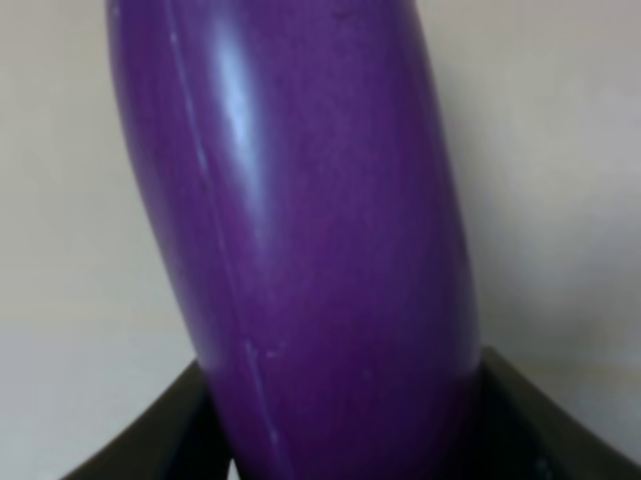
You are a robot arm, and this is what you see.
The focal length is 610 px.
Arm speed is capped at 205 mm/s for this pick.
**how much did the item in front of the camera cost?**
can't tell from a photo

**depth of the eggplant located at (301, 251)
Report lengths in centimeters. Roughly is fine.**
8

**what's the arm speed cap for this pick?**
205 mm/s

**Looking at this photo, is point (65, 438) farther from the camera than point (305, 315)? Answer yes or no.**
yes

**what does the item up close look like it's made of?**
smooth shiny plastic, by the look

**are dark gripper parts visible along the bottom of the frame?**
Yes, there are dark parts at both bottom corners.

